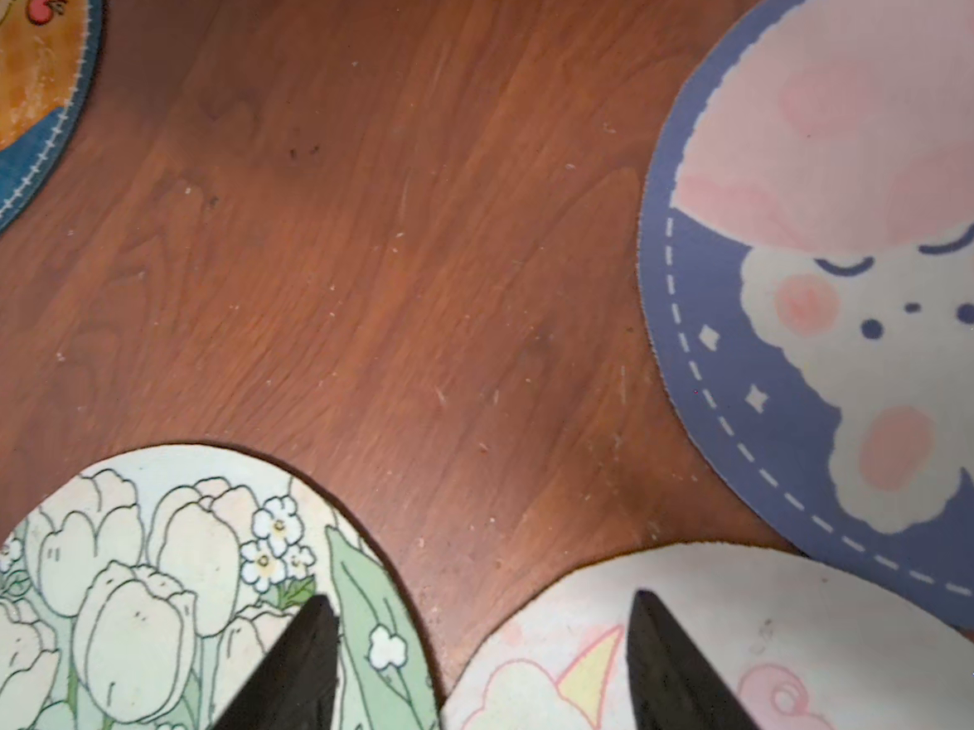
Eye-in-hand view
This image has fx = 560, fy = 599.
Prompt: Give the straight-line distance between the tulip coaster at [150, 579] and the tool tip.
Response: approximately 14.3 cm

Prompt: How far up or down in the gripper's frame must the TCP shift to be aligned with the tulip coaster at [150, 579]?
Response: down 6.6 cm

